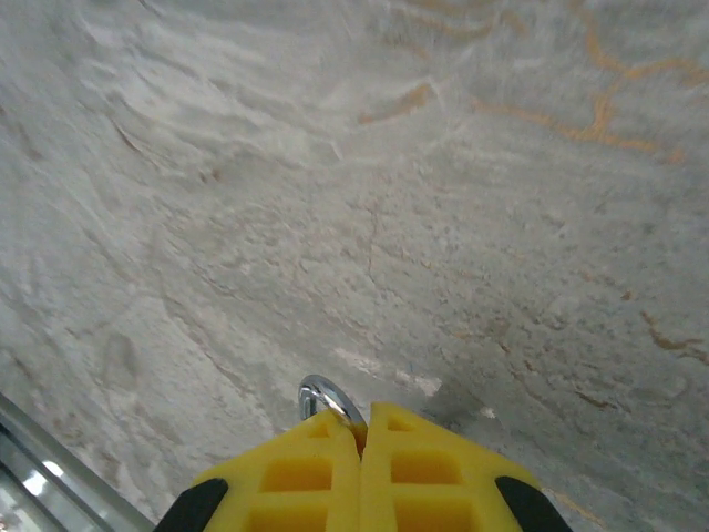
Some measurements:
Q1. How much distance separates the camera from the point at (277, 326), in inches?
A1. Roughly 6.1 inches.

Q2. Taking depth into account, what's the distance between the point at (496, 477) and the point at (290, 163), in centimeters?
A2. About 11.3 centimeters.

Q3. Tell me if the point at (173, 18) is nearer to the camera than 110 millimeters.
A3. No.

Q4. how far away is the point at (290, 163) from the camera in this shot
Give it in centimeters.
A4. About 14.5 centimeters.

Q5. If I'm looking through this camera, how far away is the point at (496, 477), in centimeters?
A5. Approximately 6.3 centimeters.

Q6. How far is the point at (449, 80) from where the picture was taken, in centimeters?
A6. Approximately 11.4 centimeters.

